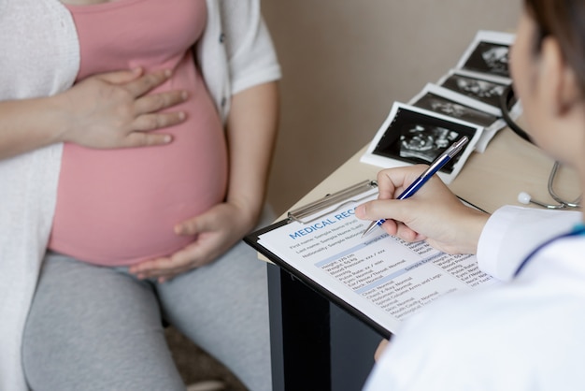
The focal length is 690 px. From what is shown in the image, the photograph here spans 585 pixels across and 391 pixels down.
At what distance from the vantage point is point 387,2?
155cm

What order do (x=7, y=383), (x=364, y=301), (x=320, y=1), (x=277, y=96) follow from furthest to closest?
(x=320, y=1)
(x=277, y=96)
(x=7, y=383)
(x=364, y=301)

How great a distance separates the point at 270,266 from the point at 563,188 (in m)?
0.39

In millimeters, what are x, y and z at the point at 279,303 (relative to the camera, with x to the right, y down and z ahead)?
(-16, 134, 858)

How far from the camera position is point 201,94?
109cm

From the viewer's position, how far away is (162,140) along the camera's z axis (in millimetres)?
1006

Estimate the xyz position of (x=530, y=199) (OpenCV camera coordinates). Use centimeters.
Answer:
(29, 1, 84)

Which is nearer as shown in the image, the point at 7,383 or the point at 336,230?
the point at 336,230

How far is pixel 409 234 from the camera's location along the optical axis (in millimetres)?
779

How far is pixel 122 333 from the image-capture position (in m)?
0.93

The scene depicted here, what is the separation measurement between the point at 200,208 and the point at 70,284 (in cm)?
22

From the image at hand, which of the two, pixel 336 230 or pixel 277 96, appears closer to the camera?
pixel 336 230

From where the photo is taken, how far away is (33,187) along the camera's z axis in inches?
38.3

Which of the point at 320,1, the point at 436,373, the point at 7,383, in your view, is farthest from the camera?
the point at 320,1

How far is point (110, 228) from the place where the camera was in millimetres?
992

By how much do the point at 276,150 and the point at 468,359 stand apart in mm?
1420

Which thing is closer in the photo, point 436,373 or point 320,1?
point 436,373

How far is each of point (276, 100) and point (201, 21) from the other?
212mm

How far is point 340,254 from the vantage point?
754 mm

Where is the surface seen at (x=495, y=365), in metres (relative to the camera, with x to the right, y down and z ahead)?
(0.14, 0.12, 0.49)

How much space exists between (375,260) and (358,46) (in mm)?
986

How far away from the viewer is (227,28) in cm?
115

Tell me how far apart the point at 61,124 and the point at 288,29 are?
0.84 meters
